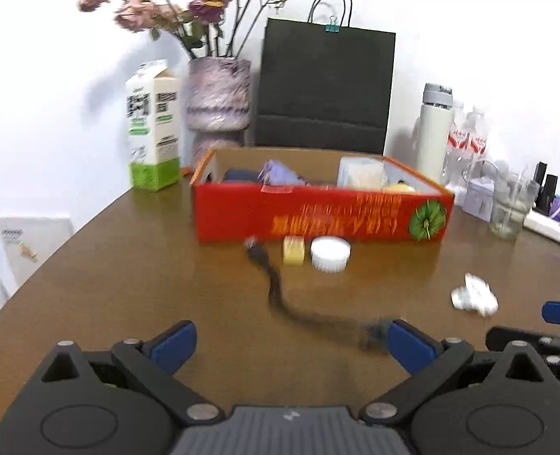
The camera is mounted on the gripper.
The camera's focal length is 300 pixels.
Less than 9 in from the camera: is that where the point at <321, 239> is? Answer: No.
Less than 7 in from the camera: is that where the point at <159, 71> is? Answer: No.
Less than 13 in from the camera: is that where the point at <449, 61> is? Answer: No.
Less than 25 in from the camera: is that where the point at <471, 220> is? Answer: Yes.
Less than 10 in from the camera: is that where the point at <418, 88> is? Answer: No.
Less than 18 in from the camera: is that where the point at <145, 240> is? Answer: Yes.
